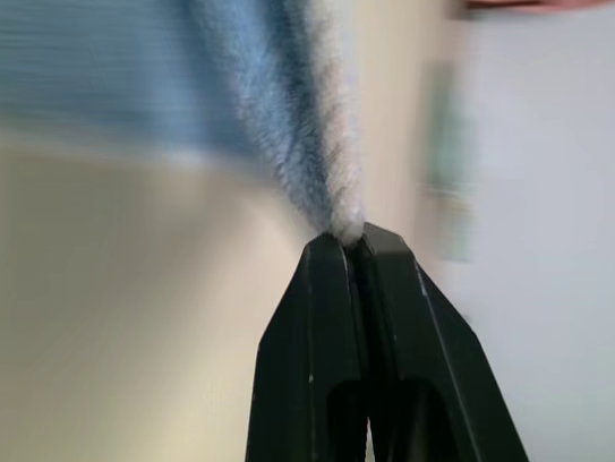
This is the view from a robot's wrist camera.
Could you estimate how far point (396, 299) is from the camera?
Approximately 2.6 inches
At what distance from the camera does point (385, 340) appear?
Approximately 2.5 inches
i need the depth for point (418, 341)
Approximately 2.4 inches
